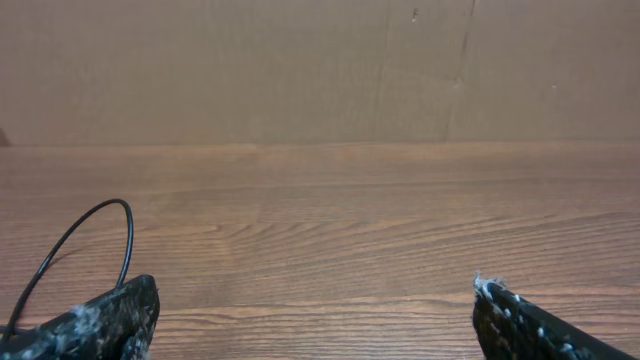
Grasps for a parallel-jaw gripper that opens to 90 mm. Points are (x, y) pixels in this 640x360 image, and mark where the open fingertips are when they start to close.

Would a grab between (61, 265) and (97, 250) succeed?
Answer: No

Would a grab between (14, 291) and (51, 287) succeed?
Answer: No

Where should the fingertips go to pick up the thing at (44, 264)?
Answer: [[45, 247], [100, 227]]

